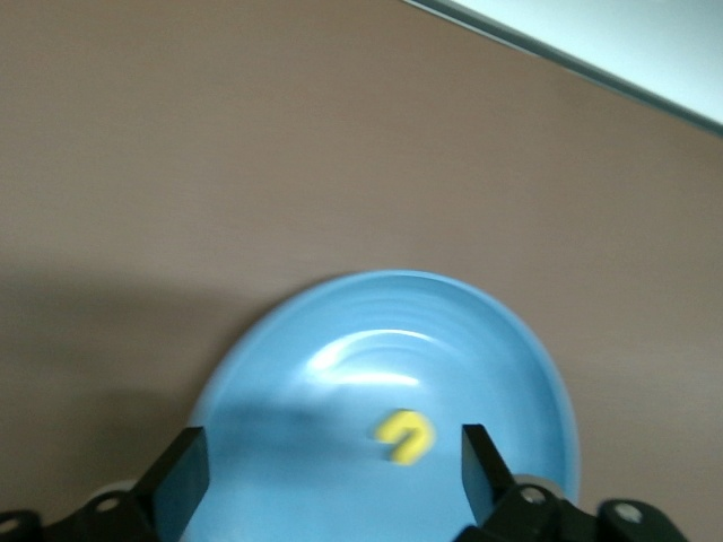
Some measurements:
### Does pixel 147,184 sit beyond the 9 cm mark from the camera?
Yes.

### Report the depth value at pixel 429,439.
~23.4 cm.

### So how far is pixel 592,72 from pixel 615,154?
~6.1 cm.

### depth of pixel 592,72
~30.8 cm.

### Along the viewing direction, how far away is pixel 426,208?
~25.4 cm.

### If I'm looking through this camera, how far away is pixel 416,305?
~23.4 cm.

